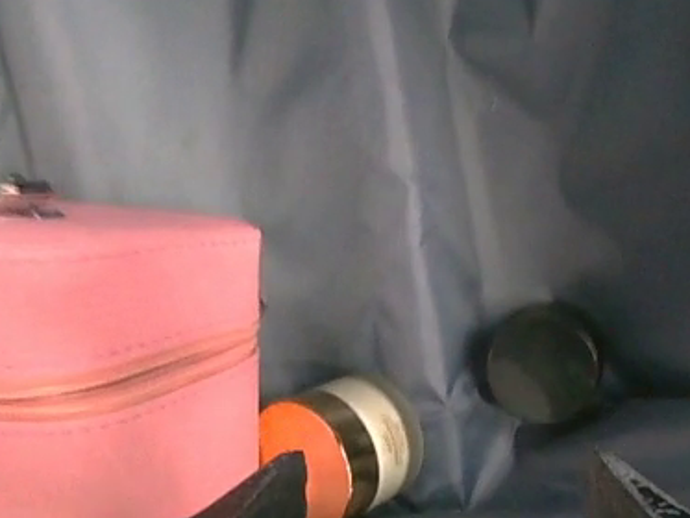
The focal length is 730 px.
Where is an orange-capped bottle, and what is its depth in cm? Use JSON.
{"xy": [341, 450], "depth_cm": 26.8}
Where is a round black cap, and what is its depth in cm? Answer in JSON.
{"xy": [539, 363], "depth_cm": 28.6}
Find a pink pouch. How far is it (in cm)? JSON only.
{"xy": [41, 394], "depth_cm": 18.1}
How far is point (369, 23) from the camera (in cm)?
27.8
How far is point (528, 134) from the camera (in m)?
0.29
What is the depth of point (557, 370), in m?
0.28
